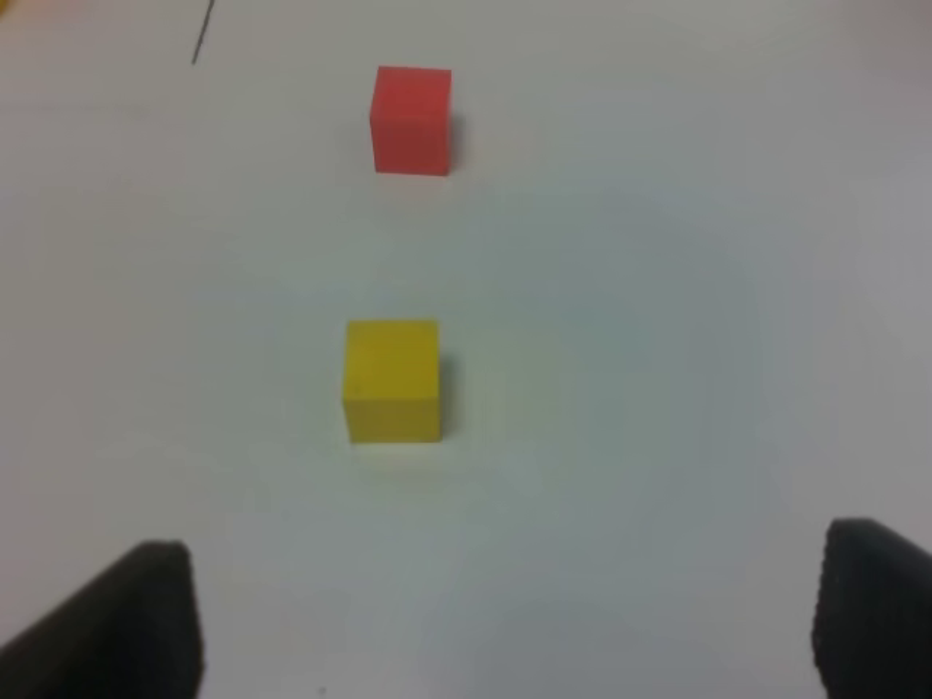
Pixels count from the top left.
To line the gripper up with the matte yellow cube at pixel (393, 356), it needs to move 2.6 centimeters left.
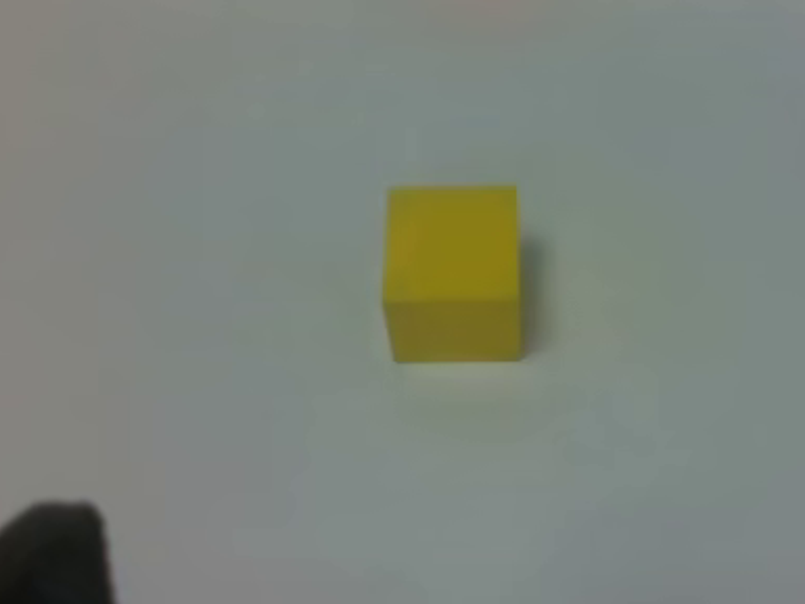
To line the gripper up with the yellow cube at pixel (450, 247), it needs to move 1.1 centimeters left.
